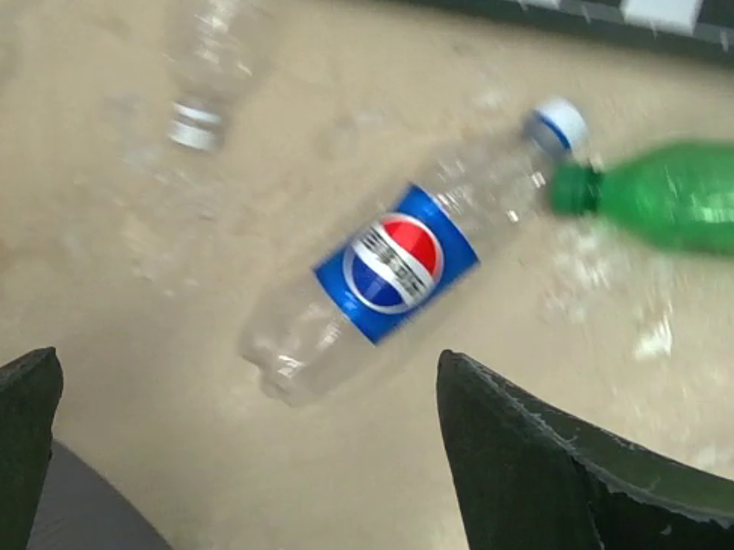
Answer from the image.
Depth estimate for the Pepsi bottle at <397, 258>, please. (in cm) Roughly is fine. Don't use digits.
Thirty-five centimetres
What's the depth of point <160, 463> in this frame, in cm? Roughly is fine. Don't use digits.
Forty-three centimetres
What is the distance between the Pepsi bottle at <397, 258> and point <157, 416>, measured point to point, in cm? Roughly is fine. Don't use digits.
Twenty centimetres
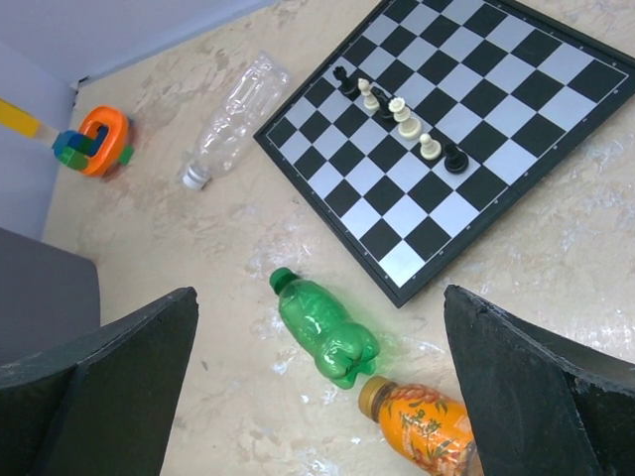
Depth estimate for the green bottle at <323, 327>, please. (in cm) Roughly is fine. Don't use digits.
Forty-one centimetres
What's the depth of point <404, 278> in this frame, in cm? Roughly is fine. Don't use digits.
Forty-three centimetres
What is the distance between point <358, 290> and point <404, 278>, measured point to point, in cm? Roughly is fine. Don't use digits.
Six centimetres
